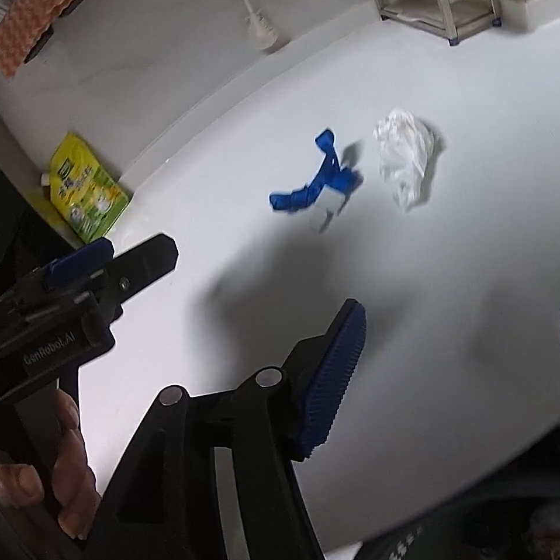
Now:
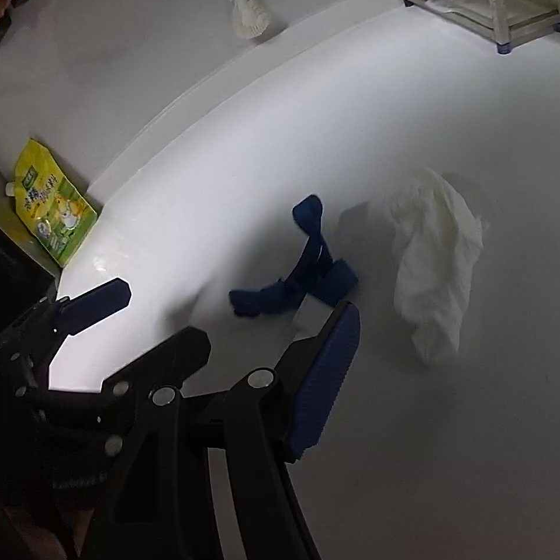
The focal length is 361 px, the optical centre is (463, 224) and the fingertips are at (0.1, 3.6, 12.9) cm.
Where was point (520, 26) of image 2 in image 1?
[465, 25]
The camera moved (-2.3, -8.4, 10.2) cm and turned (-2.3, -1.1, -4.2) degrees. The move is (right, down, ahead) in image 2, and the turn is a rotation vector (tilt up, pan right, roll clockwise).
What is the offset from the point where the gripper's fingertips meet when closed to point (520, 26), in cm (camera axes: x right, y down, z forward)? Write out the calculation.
Match in image 1: (465, 25)
Lens distortion: too large to triangulate
Estimated depth ≈ 28.3 cm
Right of the camera ≈ 5.0 cm
Down from the camera ≈ -17.6 cm
Offset = (right, down, depth) − fingertips = (5.0, -17.6, 28.3) − (0.1, 3.6, 12.9) = (4.9, -21.2, 15.4) cm
Between the fingers? no
